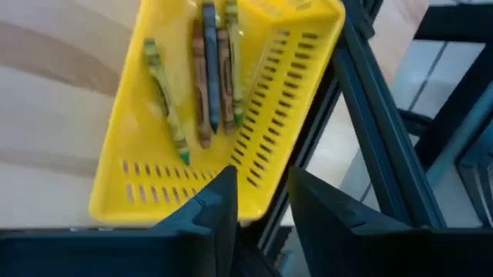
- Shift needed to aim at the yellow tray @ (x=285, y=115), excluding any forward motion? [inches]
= right: 0.8; up: 0.2
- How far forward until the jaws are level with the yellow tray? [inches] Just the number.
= 3.3
